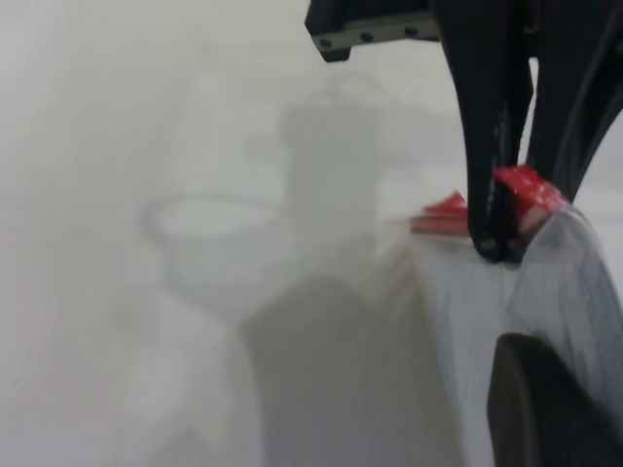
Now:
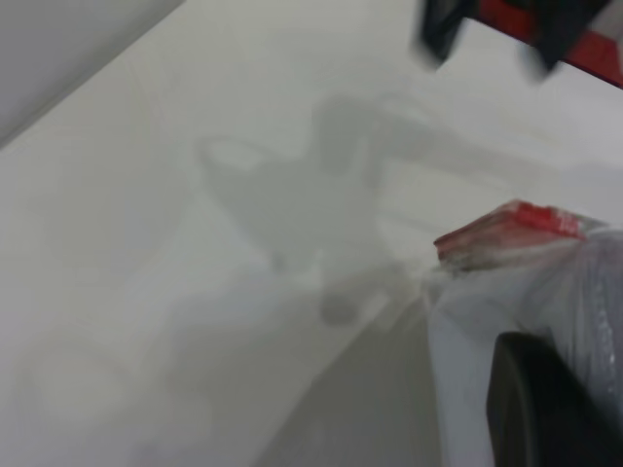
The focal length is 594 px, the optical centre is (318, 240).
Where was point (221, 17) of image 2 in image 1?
out of view
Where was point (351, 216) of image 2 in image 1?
[270, 165]
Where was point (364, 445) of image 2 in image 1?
[309, 416]
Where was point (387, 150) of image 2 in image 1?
[303, 84]
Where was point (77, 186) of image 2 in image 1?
out of view
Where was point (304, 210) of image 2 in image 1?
[215, 167]
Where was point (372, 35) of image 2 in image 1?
out of view
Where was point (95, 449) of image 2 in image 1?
out of view
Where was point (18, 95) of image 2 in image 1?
out of view
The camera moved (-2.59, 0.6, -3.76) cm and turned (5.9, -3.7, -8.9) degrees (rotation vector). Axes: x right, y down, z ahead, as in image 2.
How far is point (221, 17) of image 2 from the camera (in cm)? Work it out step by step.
Match in image 1: out of view, so can't triangulate
Estimated depth ~ 57.6 cm
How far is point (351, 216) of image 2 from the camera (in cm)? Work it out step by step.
Match in image 1: (270, 165)
Lens distortion: small
Without the rotation = (270, 165) rotated by (-5.9, 3.7, 8.9) degrees = (316, 223)
Disparity in x = 316 - 351 = -35 px
Pixels from centre = 316 - 318 = -2 px
Depth = (focal length * move right - pixels from centre * move ahead) / disparity = (594 * (-2.59) - (-2) * (-3.76)) / (-35) = (-1538.46 - 7.52) / (-35) = -1545.98 / (-35) = 44.2 cm
